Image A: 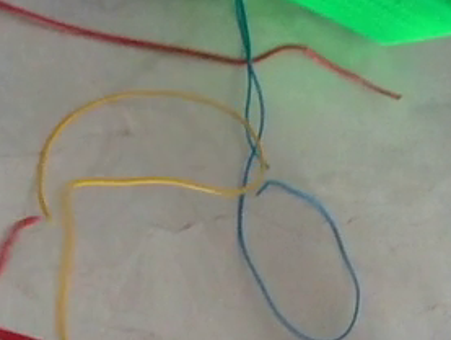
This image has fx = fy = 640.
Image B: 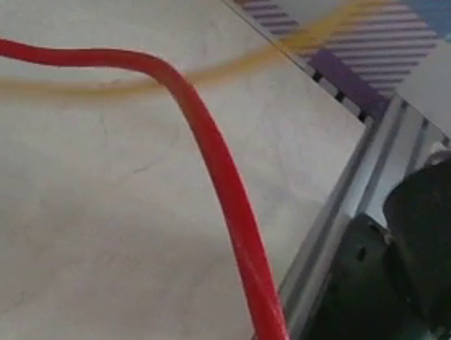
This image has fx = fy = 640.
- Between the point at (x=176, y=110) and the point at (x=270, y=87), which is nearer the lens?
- The point at (x=176, y=110)
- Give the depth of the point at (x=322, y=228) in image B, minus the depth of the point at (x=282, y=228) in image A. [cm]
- 10.2 centimeters
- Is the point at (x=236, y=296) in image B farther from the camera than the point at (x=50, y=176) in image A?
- Yes
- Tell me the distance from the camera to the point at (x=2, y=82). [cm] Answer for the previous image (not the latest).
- About 27.6 centimeters
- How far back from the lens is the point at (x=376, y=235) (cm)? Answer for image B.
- About 48.4 centimeters
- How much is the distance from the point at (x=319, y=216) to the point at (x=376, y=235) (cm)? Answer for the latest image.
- About 4.8 centimeters
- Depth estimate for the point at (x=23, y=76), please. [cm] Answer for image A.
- About 28.3 centimeters
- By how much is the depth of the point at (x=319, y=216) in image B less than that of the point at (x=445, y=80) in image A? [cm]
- 7.9 centimeters
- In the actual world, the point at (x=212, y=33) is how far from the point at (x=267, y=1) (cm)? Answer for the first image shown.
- About 6.1 centimeters
